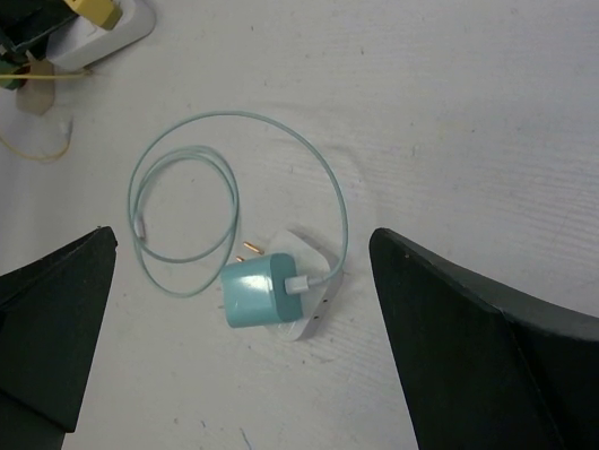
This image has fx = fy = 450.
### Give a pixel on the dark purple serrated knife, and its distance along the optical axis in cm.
I can't see the dark purple serrated knife here.

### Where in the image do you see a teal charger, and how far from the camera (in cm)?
(260, 291), 27.0 centimeters

